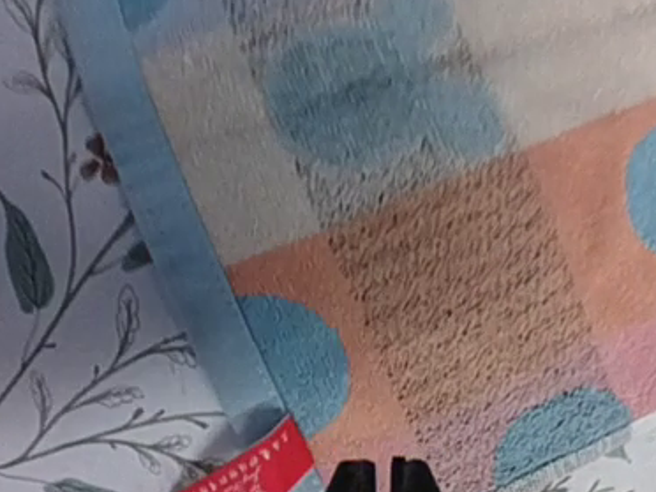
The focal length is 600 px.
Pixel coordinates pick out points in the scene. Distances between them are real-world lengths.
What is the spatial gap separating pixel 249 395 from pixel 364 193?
0.06 meters

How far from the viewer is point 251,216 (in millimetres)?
158

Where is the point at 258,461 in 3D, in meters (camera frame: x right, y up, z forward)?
(-0.018, -0.056, 0.148)

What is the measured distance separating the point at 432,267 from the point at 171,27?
9.7cm

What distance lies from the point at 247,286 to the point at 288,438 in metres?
0.04

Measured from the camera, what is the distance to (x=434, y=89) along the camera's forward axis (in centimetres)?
15.9

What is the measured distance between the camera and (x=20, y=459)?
0.16m

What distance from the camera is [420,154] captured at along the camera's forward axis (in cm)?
16.0

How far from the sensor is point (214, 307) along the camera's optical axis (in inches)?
6.24

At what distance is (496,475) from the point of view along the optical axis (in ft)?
0.54

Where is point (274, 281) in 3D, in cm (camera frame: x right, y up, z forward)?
(-1.4, -0.9, 15.9)

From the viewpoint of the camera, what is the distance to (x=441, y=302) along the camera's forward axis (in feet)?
0.53

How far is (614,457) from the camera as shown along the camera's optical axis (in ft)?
0.55

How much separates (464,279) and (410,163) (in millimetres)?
35

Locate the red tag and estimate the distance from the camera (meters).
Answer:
[242, 475], 0.149 meters
